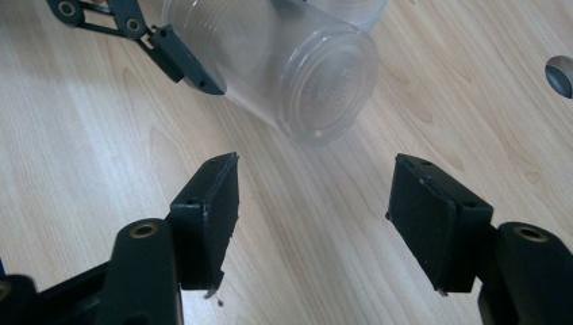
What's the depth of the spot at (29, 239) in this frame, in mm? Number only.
207
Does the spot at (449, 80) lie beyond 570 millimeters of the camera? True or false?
False
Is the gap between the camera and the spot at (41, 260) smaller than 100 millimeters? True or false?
False
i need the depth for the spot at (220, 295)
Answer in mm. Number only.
212
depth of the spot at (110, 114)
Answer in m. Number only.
0.235
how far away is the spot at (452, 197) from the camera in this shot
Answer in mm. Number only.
72
